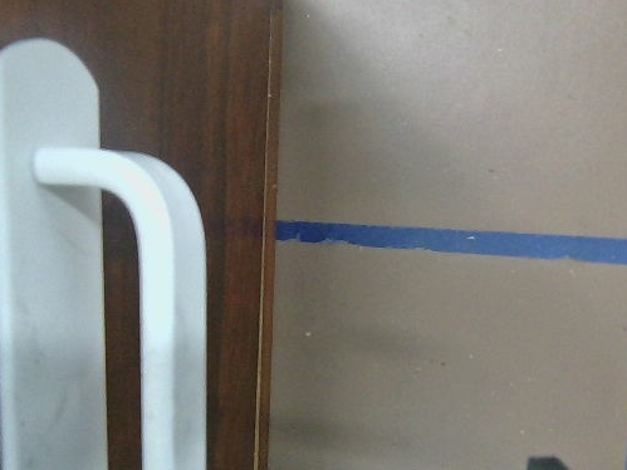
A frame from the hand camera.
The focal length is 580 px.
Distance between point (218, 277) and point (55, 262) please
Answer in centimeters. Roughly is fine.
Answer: About 10 cm.
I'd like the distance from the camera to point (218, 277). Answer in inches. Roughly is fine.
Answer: About 9 in.
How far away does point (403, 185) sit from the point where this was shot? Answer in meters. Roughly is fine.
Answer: About 0.25 m.
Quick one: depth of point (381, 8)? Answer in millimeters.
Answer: About 253 mm.
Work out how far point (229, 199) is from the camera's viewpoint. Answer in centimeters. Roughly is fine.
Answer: About 23 cm.
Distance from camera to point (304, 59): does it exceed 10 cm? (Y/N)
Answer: Y.
